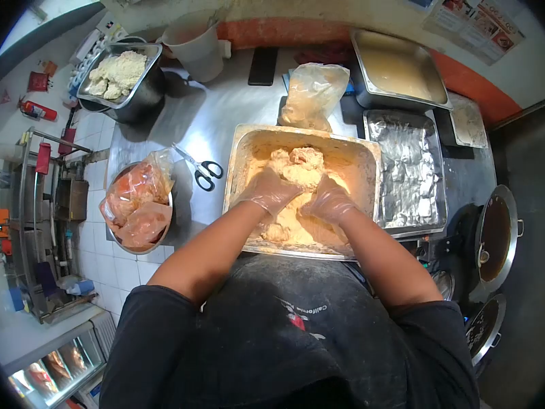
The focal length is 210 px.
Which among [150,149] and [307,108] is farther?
[150,149]

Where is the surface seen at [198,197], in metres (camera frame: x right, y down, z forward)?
(-0.208, -0.020, 0.561)

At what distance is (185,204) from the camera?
21.99 inches

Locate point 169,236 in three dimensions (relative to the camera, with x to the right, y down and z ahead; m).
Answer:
(-0.304, 0.094, 0.561)

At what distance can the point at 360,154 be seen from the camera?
0.44 m

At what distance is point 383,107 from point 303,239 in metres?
0.48

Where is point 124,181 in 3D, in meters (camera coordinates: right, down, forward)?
(-0.388, -0.059, 0.441)

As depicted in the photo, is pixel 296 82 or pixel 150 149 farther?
pixel 150 149

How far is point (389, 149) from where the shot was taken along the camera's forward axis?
0.56 metres

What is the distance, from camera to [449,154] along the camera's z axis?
0.75m

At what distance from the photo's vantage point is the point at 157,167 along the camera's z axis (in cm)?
47.3

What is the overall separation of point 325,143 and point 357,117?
0.23 m

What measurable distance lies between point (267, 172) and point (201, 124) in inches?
11.39

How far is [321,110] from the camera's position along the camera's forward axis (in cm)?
48.5

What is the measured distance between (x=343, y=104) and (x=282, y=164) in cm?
31.0

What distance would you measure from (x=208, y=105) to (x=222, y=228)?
0.44 m

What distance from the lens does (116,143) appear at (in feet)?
1.88

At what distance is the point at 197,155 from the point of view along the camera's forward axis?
56.6 cm

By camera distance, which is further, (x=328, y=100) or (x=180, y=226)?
(x=180, y=226)

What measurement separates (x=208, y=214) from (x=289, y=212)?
0.24 metres

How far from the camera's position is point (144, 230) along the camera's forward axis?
0.47 metres
